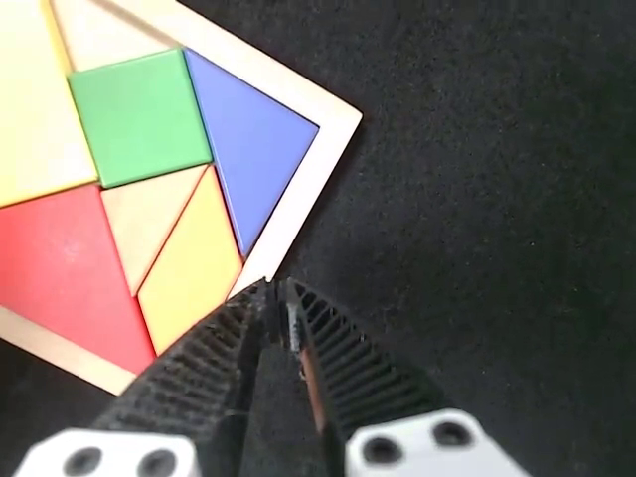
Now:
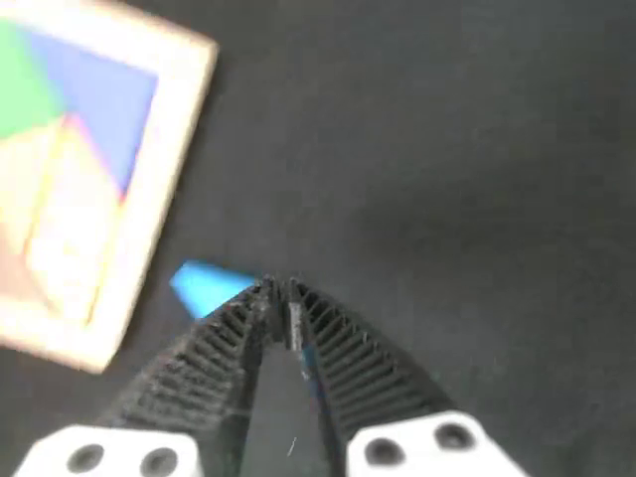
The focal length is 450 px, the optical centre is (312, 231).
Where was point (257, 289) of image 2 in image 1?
on the gripper
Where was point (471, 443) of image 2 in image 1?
on the gripper
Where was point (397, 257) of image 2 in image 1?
[495, 346]
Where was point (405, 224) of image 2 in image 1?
[508, 313]
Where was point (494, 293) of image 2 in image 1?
[586, 394]
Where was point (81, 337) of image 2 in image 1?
hidden
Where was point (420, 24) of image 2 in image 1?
[545, 124]
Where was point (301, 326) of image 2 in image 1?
on the gripper
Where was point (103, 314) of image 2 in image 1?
hidden
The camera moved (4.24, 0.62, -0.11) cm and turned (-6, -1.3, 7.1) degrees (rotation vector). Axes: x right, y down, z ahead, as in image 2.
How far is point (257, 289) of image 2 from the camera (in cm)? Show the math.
Same point in image 1: it moves with the camera, so can't triangulate
Estimated depth ≈ 12.9 cm
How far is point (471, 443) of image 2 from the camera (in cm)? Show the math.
Same point in image 1: it moves with the camera, so can't triangulate
Estimated depth ≈ 7.7 cm
